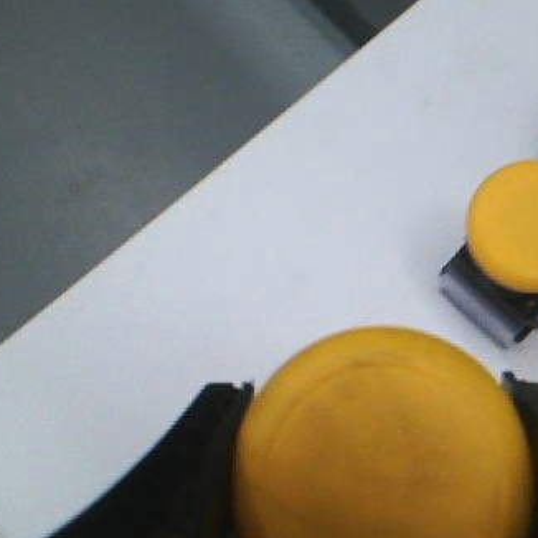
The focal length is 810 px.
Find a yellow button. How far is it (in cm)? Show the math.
Pixel: (383, 477)
Endpoints: (235, 489), (530, 489)
Apparent size = 530 - 235 = 295 px
Physical size ≈ 3.7 cm
Distance = focal length * physical size / apparent size = 810 * 3.7 / 295 = 10.2 cm
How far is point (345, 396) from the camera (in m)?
0.10
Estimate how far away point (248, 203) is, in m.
0.30
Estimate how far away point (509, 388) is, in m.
0.12
